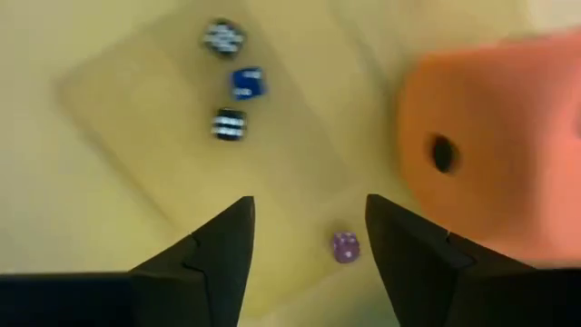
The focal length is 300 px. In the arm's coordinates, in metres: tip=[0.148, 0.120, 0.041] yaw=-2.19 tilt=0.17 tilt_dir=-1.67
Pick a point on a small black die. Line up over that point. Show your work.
Small black die: at (224, 36)
Going straight down, the gripper lands at: (294, 168)
Gap right in the image: about -0.032 m
Gap up in the image: about 0.064 m
Image right, in the arm's axes = (cos(yaw), sin(yaw)) = (cos(-2.19), sin(-2.19)) = (-0.580, -0.814)
Image up, in the arm's axes = (-sin(yaw), cos(yaw)) = (0.814, -0.580)
Move = gap right * image right + gap up * image up = -0.032 * (-0.580, -0.814) + 0.064 * (0.814, -0.580) = (0.071, -0.011) m
New position = tip + move = (0.148, 0.120) + (0.071, -0.011) = (0.219, 0.109) m
Length of the move = sqrt(0.071^2 + (-0.011)^2) = 0.072 m
Already lined up (within 0.02 m)? 0.072 >= 0.02, so no
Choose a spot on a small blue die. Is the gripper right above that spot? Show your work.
Small blue die: at (249, 89)
Going straight down, the gripper lands at: (294, 168)
Gap right in the image: about -0.023 m
Gap up in the image: about 0.043 m
Image right, in the arm's axes = (cos(yaw), sin(yaw)) = (cos(-2.19), sin(-2.19)) = (-0.580, -0.814)
Image up, in the arm's axes = (-sin(yaw), cos(yaw)) = (0.814, -0.580)
Move = gap right * image right + gap up * image up = -0.023 * (-0.580, -0.814) + 0.043 * (0.814, -0.580) = (0.048, -0.006) m
New position = tip + move = (0.148, 0.120) + (0.048, -0.006) = (0.196, 0.114) m
Length of the move = sqrt(0.048^2 + (-0.006)^2) = 0.048 m
Lined up (within 0.02 m)? 0.048 >= 0.02, so no
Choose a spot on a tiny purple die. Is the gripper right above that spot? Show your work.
Tiny purple die: at (346, 243)
Going straight down, the gripper lands at: (294, 168)
Gap right in the image: about 0.029 m
Gap up in the image: about -0.042 m
Image right, in the arm's axes = (cos(yaw), sin(yaw)) = (cos(-2.19), sin(-2.19)) = (-0.580, -0.814)
Image up, in the arm's axes = (-sin(yaw), cos(yaw)) = (0.814, -0.580)
Move = gap right * image right + gap up * image up = 0.029 * (-0.580, -0.814) + (-0.042) * (0.814, -0.580) = (-0.051, 0.001) m
New position = tip + move = (0.148, 0.120) + (-0.051, 0.001) = (0.097, 0.121) m
Length of the move = sqrt((-0.051)^2 + 0.001^2) = 0.051 m
Lined up (within 0.02 m)? 0.051 >= 0.02, so no
